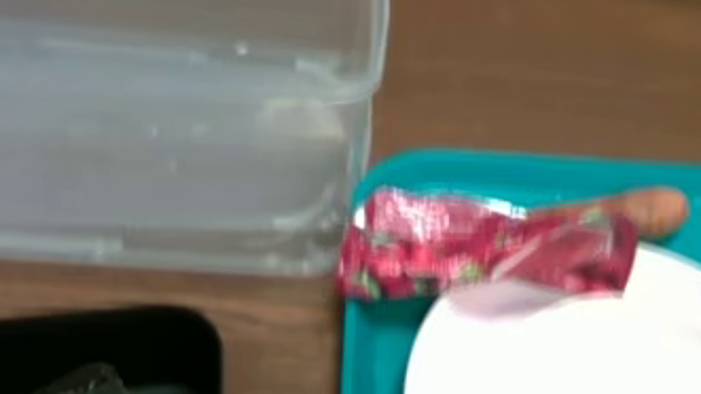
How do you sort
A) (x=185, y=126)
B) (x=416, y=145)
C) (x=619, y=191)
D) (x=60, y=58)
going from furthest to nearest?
(x=60, y=58) → (x=416, y=145) → (x=619, y=191) → (x=185, y=126)

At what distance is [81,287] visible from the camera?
33.1cm

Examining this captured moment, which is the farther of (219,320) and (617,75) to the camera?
(617,75)

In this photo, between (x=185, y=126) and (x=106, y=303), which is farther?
(x=106, y=303)

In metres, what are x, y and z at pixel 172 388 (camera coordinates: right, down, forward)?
(-0.068, 0.075, 0.288)

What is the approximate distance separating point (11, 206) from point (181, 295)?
97 millimetres

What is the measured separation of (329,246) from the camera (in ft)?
1.139

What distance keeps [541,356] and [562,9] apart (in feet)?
1.222

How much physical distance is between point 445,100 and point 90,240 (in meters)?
0.228

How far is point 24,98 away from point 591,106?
33.4 cm

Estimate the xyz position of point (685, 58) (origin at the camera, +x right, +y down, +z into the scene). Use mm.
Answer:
(266, -110, 510)

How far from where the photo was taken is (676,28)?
545 mm

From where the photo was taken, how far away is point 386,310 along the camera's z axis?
1.047ft

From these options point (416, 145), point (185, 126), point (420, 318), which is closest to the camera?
point (185, 126)

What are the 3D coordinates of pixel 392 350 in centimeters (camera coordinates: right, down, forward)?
(1.9, 6.7, 30.5)

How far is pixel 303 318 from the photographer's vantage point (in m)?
0.321

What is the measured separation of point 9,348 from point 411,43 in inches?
13.07

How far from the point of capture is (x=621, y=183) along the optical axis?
1.256 ft

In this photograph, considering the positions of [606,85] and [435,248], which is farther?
[606,85]

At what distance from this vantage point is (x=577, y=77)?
48.1 centimetres

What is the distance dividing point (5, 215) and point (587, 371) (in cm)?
27.7

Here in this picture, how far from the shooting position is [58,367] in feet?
0.923

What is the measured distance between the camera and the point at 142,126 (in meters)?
0.301
